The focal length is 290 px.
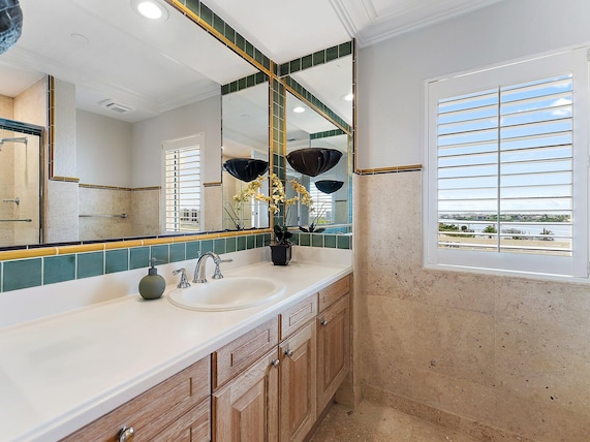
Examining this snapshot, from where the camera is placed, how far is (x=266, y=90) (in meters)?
2.01

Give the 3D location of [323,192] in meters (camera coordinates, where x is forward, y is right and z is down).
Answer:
(2.03, 0.20, -0.20)

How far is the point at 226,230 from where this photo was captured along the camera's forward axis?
1.71 meters

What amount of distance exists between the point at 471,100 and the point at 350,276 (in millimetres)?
1179

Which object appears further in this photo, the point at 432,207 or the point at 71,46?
the point at 432,207

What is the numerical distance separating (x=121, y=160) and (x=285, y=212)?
1183mm

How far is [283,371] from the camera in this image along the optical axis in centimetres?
118

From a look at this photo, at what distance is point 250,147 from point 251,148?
1 centimetres

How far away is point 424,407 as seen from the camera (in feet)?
5.73

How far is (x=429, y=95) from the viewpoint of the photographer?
1.70 metres

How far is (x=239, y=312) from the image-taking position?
1.01 meters

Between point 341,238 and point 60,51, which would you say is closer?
point 60,51

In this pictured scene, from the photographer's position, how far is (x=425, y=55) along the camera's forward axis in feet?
5.67

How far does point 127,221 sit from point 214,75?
0.97 meters

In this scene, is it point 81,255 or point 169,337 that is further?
point 81,255

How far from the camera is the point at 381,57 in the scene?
1850 millimetres

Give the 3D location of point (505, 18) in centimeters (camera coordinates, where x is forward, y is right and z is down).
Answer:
(153, 108, -104)

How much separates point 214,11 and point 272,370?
1.79m

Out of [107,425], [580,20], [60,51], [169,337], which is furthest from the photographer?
[580,20]

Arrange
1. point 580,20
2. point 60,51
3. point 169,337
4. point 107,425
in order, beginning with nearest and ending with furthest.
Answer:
1. point 107,425
2. point 169,337
3. point 60,51
4. point 580,20

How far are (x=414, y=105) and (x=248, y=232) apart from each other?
127 centimetres

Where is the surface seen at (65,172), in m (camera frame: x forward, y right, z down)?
(1.01, -0.83, -0.17)

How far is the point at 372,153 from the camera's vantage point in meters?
1.87
